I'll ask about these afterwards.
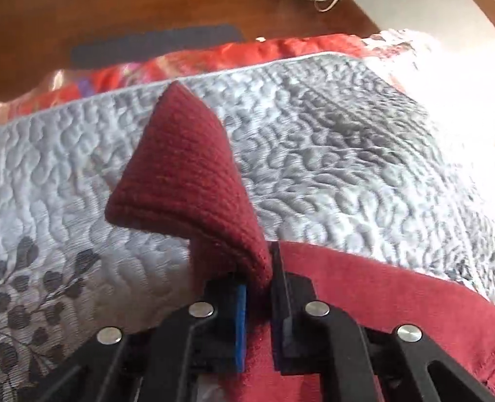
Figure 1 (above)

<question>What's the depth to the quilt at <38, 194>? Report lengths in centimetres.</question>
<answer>23.1</answer>
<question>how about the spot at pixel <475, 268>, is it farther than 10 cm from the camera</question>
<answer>Yes</answer>
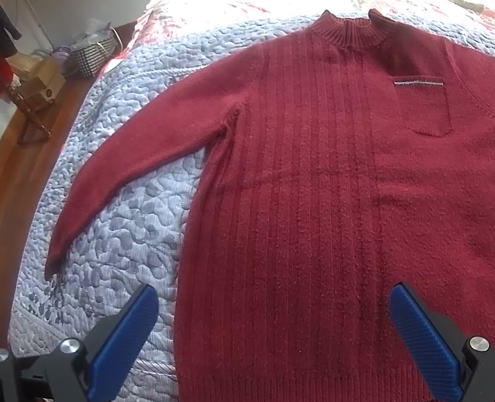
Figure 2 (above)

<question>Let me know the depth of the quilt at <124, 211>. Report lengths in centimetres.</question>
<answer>37.8</answer>
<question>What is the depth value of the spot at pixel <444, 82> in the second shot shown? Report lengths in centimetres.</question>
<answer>35.6</answer>
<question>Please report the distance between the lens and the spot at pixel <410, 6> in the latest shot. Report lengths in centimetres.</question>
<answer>83.1</answer>
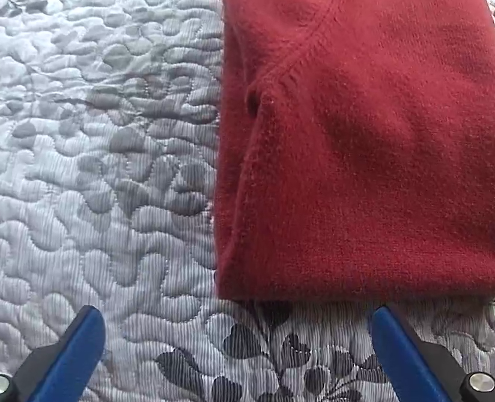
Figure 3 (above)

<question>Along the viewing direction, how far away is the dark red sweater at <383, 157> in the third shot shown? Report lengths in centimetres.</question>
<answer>20.2</answer>
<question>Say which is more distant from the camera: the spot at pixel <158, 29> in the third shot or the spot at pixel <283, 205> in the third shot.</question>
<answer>spot at pixel <158, 29> in the third shot</answer>
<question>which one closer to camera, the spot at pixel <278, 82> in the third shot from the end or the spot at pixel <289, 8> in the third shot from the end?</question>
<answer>spot at pixel <278, 82> in the third shot from the end</answer>
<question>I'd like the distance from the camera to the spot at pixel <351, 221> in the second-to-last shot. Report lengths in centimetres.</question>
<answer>32.0</answer>
